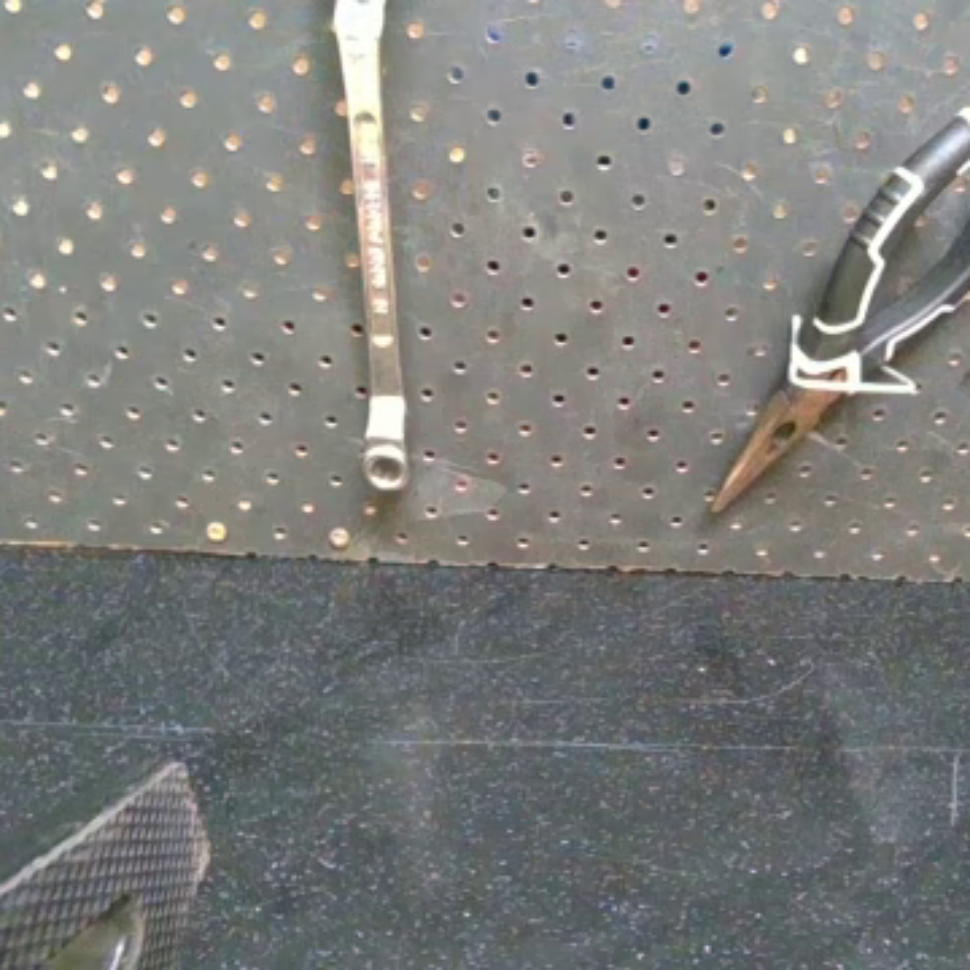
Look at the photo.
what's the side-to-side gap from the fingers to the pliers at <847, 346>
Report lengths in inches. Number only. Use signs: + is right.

3

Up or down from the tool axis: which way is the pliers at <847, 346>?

down

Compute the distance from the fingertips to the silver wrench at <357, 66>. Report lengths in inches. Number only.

10

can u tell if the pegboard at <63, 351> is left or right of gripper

left

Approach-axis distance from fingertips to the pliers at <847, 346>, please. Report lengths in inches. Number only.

10

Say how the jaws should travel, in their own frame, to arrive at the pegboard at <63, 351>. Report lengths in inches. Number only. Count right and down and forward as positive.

(-9, 1, 10)

